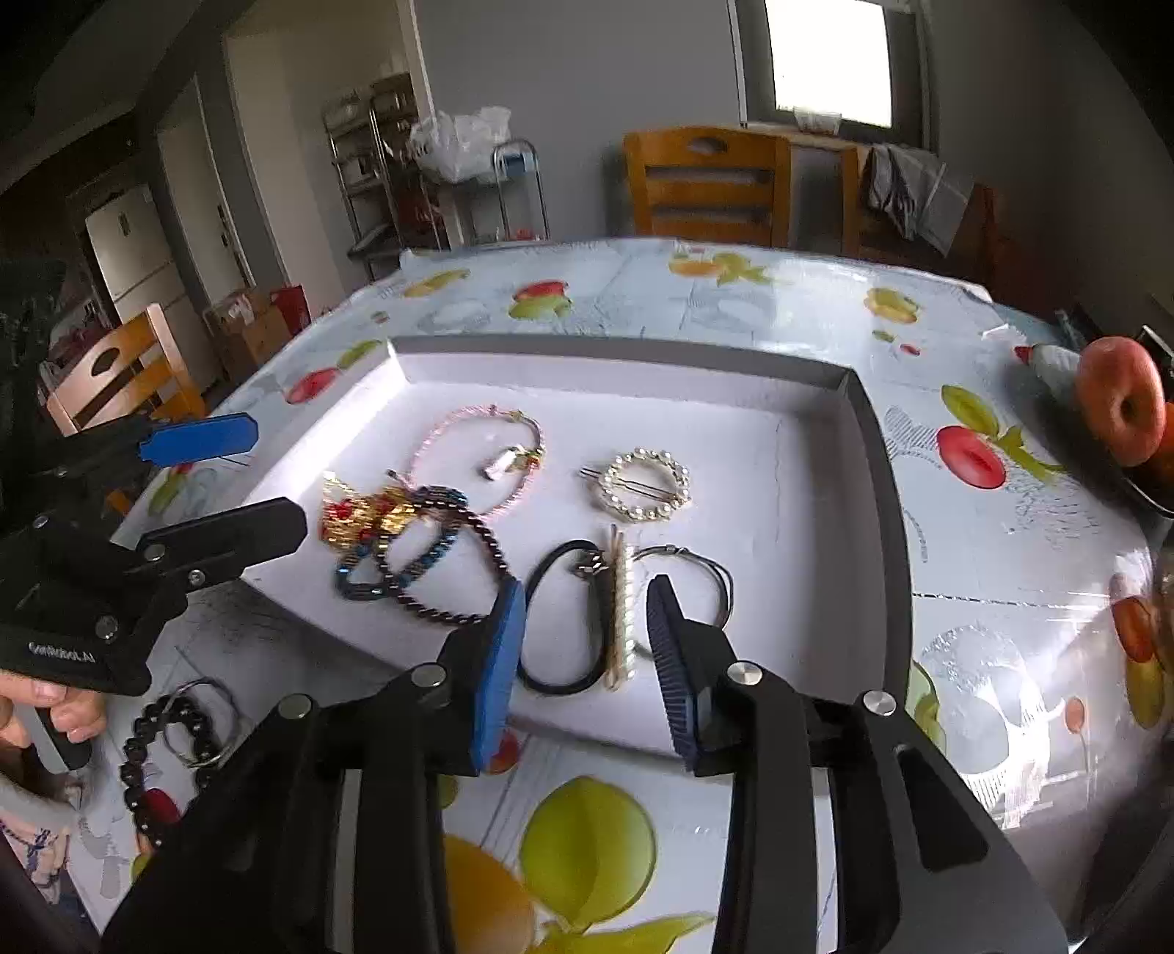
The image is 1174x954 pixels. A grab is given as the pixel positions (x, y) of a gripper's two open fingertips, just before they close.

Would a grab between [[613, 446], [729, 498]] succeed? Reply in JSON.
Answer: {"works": false, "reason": "slips"}

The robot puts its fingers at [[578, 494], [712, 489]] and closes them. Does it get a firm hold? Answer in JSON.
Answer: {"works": true}

